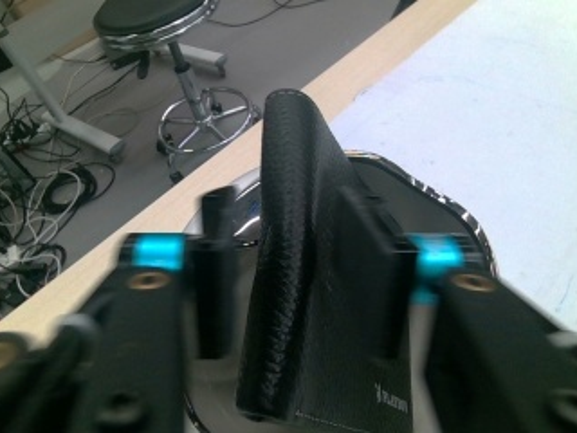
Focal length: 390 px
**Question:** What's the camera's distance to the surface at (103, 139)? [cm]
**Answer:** 133.8 cm

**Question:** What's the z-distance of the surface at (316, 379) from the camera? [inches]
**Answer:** 3.4 in

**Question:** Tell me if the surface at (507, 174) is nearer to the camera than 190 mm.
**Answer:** no

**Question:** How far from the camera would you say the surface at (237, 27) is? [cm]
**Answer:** 181.5 cm

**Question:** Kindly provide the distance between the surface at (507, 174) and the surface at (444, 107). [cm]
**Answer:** 8.3 cm

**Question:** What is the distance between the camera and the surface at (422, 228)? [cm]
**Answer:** 17.5 cm

